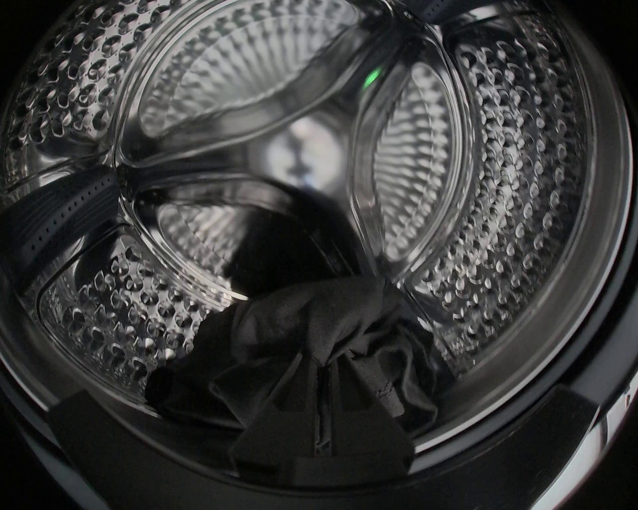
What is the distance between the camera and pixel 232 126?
13.0 cm

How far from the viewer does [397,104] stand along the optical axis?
14.4 cm

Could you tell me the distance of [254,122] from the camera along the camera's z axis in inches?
5.18

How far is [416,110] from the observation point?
14.9 centimetres

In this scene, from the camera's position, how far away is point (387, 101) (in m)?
0.14

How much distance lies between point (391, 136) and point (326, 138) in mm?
80

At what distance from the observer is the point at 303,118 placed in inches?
5.46

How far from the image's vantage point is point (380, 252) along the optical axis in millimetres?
256

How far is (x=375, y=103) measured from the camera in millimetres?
135

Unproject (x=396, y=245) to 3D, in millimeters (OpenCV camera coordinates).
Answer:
(124, -16, 262)

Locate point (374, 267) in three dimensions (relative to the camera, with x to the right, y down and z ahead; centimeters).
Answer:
(8.5, 1.9, 25.8)
